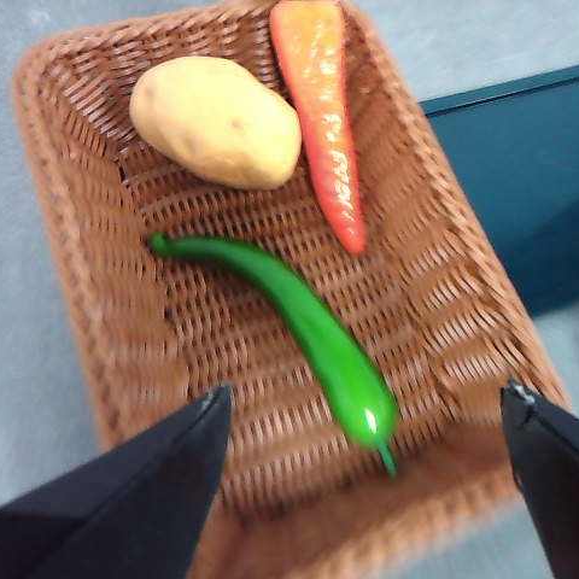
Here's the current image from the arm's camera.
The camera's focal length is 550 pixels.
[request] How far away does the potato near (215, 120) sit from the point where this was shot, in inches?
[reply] Around 11.3in
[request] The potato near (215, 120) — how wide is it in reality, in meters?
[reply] Around 0.061m
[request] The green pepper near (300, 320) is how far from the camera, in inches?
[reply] Around 10.9in
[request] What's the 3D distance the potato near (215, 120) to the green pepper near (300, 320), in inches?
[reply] Around 4.5in
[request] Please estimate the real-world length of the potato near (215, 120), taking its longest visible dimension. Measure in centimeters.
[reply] Around 9.3cm
